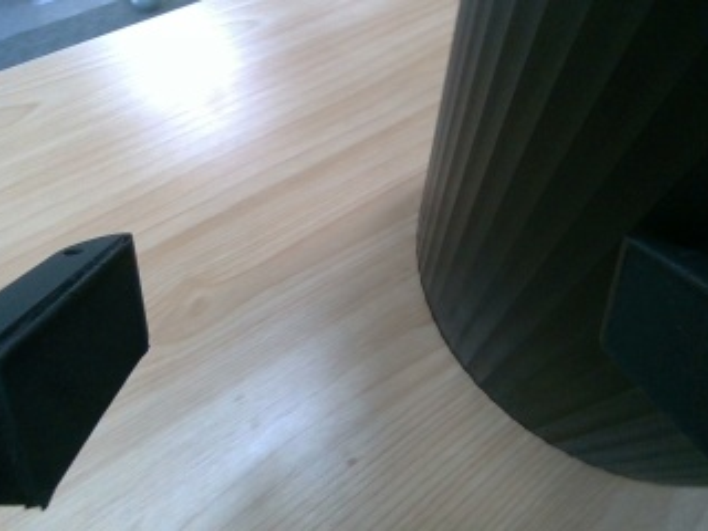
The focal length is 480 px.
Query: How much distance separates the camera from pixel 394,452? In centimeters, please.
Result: About 18.4 centimeters
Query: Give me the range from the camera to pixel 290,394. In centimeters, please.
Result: About 19.3 centimeters
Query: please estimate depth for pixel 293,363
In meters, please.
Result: About 0.200 meters
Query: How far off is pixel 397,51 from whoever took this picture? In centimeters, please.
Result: About 30.5 centimeters
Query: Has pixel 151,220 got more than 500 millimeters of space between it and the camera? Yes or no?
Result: No
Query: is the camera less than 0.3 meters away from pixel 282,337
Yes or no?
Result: Yes
